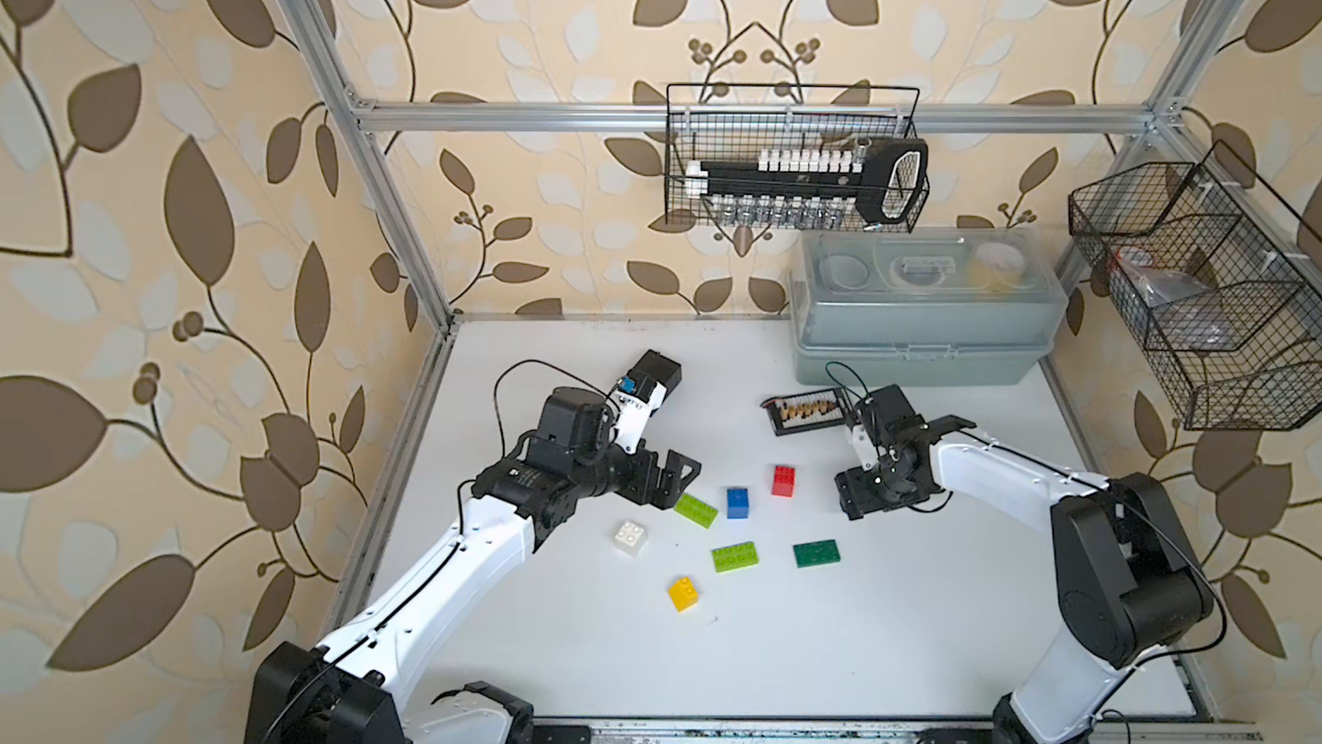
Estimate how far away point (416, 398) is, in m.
1.177
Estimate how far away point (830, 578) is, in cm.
91.2
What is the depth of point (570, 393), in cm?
68.0
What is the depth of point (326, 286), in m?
0.916
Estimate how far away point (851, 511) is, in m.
0.870
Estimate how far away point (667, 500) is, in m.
0.717
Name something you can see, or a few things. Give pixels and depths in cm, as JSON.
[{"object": "yellow lego brick", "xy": [682, 589], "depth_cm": 86.8}, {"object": "white lego brick", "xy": [629, 537], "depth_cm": 90.4}, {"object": "grey plastic toolbox", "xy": [868, 306], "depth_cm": 96.0}, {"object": "lime lego brick", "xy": [734, 557], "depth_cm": 91.6}]
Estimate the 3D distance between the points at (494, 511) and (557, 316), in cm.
76.7
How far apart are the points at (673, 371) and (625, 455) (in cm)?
39.3
